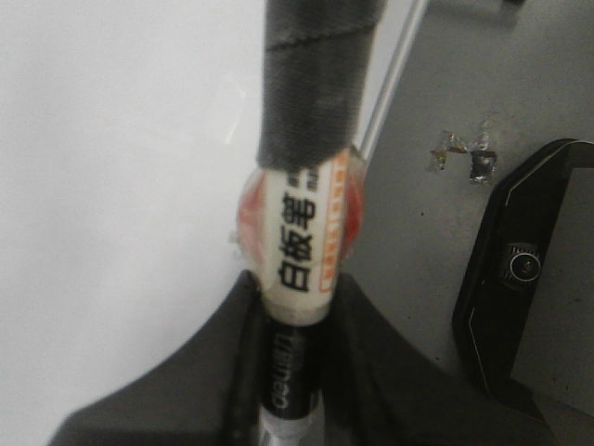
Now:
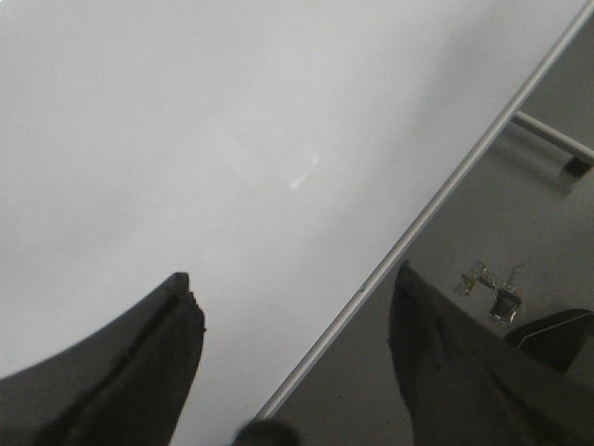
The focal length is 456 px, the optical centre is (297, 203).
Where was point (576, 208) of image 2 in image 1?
[525, 37]
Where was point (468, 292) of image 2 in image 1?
[442, 166]
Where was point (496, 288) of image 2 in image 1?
[468, 151]
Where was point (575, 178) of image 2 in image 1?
[517, 6]
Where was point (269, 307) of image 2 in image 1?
hidden
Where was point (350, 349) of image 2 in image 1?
[348, 265]
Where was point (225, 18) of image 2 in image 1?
out of view
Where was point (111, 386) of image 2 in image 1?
on the gripper
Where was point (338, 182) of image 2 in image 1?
[247, 156]
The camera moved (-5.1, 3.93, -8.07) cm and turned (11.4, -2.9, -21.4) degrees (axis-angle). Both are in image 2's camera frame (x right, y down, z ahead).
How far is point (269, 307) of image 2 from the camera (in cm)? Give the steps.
Same point in image 1: hidden, so can't triangulate
Depth ≈ 39.0 cm
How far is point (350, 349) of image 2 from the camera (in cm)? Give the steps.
Same point in image 1: (348, 265)
Lens distortion: small
Corrected for the turn = (348, 265) rotated by (-11.4, 2.9, 21.4) degrees = (329, 380)
Disparity in y = 380 − 349 = 31 px
Pixels from centre = 380 − 203 = 177 px
Depth = (focal length × move down − pixels from centre × move ahead) / disparity = (456 × 3.93 − 177 × (-8.07)) / 31 = (1792.08 − (-1428.39)) / 31 = 3220.47 / 31 = 103.9 cm
